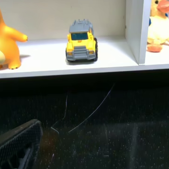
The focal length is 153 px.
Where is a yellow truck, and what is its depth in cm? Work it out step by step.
Position in the image: (82, 41)
Opposite edges: (67, 40), (96, 40)
Apparent span = 96 − 67 = 29 px
Physical span ≈ 5.6 cm
Distance from the camera = focal length × physical span / apparent span = 153 × 5.6 / 29 = 29.5 cm
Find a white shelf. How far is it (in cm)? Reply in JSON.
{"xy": [132, 28], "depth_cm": 33.6}
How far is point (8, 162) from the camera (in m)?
0.070
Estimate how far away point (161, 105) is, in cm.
34.2
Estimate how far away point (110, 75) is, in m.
0.457
